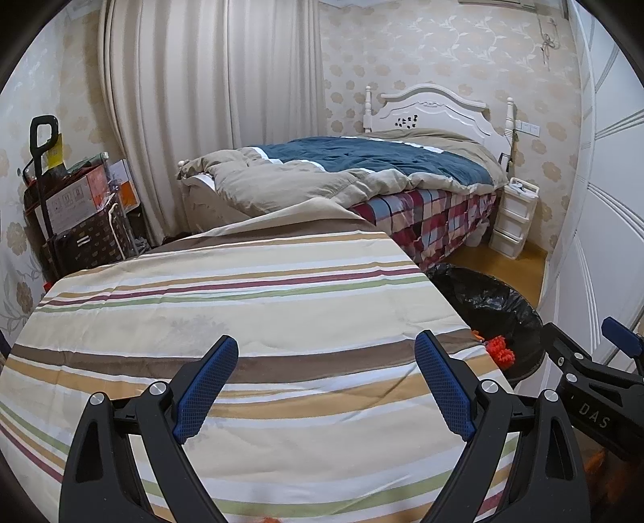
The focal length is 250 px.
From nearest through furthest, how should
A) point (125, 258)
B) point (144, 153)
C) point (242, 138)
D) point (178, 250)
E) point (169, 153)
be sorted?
point (178, 250) < point (125, 258) < point (144, 153) < point (169, 153) < point (242, 138)

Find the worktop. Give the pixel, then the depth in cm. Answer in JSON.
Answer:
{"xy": [226, 297], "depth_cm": 29.6}

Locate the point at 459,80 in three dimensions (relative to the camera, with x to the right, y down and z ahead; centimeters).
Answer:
(118.9, -166.9, 143.0)

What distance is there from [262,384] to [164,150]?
1951 mm

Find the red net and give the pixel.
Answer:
(501, 354)

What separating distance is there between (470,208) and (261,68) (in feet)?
6.564

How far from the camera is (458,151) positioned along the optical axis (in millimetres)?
1396

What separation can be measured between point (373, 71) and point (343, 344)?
2.893 meters

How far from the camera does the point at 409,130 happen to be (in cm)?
185.4

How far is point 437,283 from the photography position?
448 mm

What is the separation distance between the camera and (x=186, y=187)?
142.8 cm

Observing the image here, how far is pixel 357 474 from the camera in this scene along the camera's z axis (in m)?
0.131

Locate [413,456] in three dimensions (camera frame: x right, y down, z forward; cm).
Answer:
(6.7, 14.0, 13.7)

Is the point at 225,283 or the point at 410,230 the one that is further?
the point at 410,230

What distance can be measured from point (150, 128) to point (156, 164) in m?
0.297

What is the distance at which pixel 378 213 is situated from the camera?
2.053 feet

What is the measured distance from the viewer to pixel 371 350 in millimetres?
226

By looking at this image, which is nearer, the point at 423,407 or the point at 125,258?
the point at 423,407

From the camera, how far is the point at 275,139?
80.48 inches
